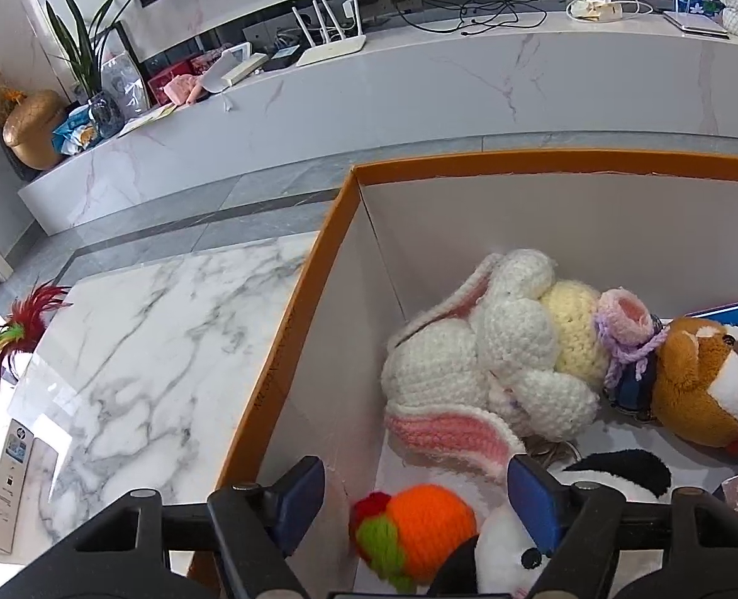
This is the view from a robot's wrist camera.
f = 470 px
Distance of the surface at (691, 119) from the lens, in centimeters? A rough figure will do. ~102 cm
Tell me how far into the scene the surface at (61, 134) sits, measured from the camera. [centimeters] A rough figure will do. ~154 cm
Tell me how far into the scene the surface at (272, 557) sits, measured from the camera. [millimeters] ~71 mm
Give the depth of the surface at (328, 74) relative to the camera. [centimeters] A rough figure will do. ~121 cm
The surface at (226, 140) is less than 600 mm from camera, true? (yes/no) no
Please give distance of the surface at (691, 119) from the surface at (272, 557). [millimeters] ~1424 mm
